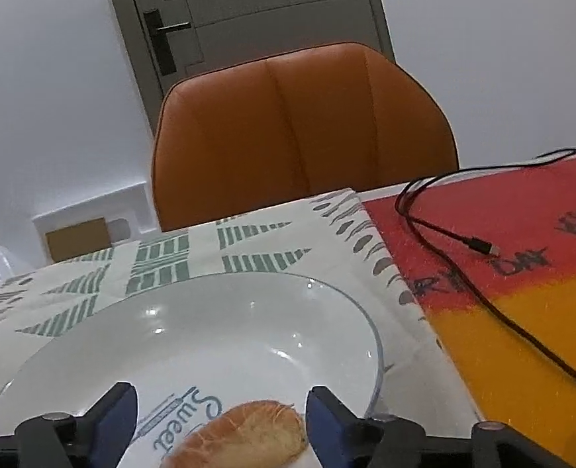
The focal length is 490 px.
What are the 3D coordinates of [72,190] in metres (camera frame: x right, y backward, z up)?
(-0.780, -1.684, 0.171)

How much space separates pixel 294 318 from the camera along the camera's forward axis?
10.95 inches

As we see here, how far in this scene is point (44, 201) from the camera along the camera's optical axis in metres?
1.68

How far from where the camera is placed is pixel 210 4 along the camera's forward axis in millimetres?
1541

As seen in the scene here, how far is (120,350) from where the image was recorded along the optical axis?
29.5 centimetres

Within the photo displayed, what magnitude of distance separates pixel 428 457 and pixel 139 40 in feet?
5.60

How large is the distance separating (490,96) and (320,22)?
2.385ft

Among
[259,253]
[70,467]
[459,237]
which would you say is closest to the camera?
[70,467]

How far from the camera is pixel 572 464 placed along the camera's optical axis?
173 millimetres

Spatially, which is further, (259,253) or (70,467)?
(259,253)

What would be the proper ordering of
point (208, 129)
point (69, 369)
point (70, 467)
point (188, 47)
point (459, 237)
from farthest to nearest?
point (188, 47) > point (208, 129) > point (459, 237) > point (69, 369) > point (70, 467)

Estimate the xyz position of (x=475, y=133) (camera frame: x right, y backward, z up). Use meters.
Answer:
(0.518, -1.271, 0.279)

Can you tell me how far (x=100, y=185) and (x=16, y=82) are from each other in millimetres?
503

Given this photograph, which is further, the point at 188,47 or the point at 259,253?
the point at 188,47

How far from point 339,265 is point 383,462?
28.9cm

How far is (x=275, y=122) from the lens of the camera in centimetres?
78.8

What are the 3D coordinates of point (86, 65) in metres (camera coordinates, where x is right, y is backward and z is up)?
(-0.679, -1.548, 0.602)

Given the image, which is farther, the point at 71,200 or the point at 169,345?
the point at 71,200

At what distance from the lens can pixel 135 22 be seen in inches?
60.05

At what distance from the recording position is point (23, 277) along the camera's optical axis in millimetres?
520

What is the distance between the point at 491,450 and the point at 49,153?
71.67 inches

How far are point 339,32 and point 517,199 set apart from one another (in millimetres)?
1361

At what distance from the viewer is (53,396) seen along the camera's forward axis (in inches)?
9.99
